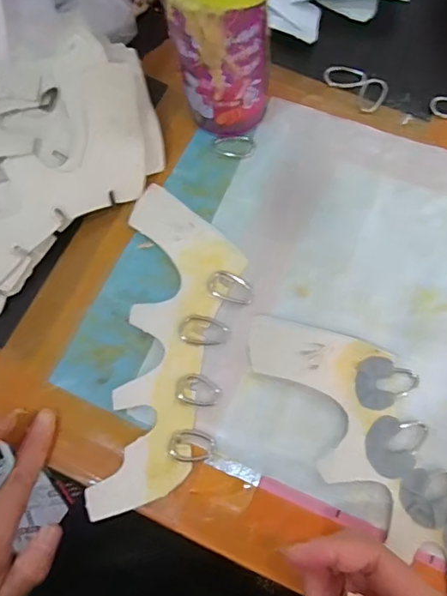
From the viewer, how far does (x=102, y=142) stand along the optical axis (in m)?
0.354

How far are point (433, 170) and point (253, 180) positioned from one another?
0.137 metres

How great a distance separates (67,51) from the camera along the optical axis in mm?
351

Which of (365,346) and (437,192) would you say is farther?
(437,192)

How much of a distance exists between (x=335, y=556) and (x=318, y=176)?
0.256m

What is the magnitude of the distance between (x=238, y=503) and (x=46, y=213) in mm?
237

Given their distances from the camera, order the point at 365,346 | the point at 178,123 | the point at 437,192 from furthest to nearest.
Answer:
the point at 178,123
the point at 437,192
the point at 365,346

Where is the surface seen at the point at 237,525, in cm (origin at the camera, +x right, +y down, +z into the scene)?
(0.9, 13.9, 30.0)

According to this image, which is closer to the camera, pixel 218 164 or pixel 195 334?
pixel 195 334

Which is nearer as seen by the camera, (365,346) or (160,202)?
(365,346)

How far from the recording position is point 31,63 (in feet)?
1.166

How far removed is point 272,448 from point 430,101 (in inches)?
11.68

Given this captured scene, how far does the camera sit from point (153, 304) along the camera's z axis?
34.7cm

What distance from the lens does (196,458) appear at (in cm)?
31.3

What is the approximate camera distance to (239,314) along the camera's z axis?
0.340 meters

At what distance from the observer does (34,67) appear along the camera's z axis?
0.356 metres

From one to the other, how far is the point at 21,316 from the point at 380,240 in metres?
0.264

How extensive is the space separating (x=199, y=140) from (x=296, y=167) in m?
0.081

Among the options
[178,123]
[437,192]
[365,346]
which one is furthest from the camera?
[178,123]

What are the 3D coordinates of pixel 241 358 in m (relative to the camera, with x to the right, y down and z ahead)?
(0.013, 0.041, 0.329)

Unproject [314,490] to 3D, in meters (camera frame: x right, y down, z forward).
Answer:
(0.057, 0.120, 0.300)

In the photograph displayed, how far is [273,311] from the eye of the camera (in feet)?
1.106

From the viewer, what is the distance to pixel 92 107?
1.148ft
